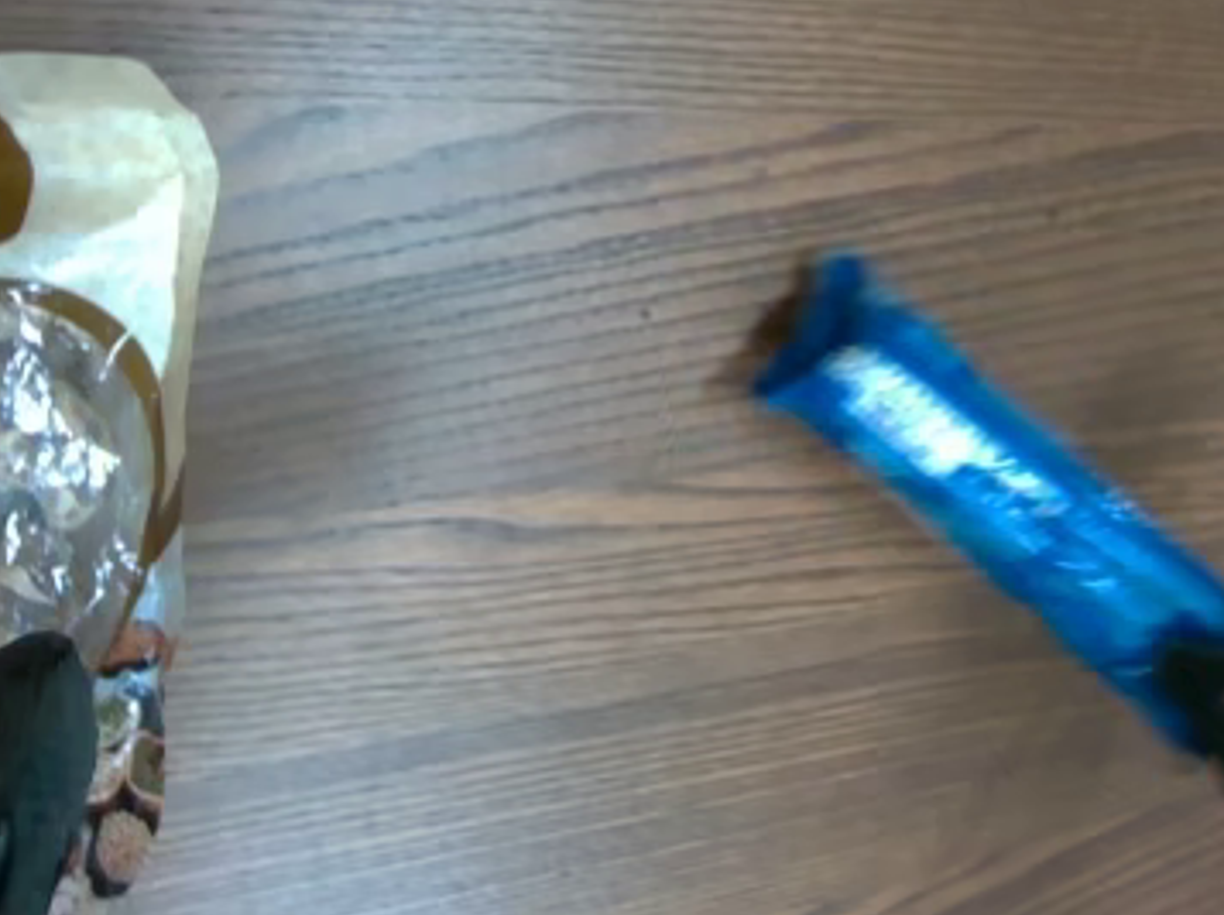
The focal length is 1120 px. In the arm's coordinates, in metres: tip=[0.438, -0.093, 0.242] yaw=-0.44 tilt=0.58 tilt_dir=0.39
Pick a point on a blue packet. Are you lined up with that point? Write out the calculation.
Blue packet: at (869, 375)
Where the gripper would land: (310, 386)
Offset right in the picture ≈ 0.163 m
Offset up in the picture ≈ 0.003 m
Picture right, in the arm's axes = (cos(yaw), sin(yaw)) = (cos(-0.44), sin(-0.44)) = (0.905, -0.426)
Picture up, in the arm's axes = (-sin(yaw), cos(yaw)) = (0.426, 0.905)
Move = offset right × picture right + offset up × picture up = 0.163 × (0.905, -0.426) + 0.003 × (0.426, 0.905) = (0.149, -0.067) m
New position = tip + move = (0.438, -0.093) + (0.149, -0.067) = (0.587, -0.160) m
Distance to move = √(0.149² + (-0.067)²) = 0.163 m
Lined up (within 0.02 m)? 0.163 ≥ 0.02, so no
